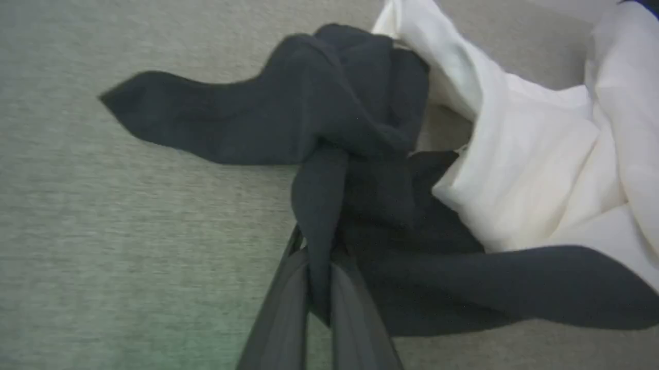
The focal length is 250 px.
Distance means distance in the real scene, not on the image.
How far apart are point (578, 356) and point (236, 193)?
0.207m

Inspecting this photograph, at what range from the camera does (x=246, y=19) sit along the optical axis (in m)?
0.164

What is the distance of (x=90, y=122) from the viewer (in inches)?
4.82

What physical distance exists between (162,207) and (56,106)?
8.2 cm

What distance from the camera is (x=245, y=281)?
0.111 m

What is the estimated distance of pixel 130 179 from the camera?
0.380 feet

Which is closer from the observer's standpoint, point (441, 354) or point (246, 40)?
point (441, 354)

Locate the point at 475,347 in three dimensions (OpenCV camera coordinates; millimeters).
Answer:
(73, 84, 124)

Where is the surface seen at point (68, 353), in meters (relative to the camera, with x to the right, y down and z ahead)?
(-0.101, 0.068, 0.092)

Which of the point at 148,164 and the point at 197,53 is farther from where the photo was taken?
the point at 197,53

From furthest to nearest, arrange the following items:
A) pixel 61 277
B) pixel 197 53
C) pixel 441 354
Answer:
pixel 197 53, pixel 441 354, pixel 61 277

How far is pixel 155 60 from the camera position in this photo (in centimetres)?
14.3

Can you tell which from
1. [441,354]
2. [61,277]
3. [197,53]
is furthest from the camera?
[197,53]

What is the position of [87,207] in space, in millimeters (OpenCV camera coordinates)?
(-106, 12, 108)

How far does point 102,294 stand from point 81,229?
0.030 metres

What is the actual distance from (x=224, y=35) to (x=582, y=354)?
283 millimetres

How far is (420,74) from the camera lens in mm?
131

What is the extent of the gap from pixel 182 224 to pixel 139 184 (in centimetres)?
2.8

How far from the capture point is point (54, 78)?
0.423ft

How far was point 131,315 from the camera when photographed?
0.099 m

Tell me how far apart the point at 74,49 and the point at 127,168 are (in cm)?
8.8

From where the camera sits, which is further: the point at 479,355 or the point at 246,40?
the point at 246,40

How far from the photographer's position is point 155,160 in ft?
0.397
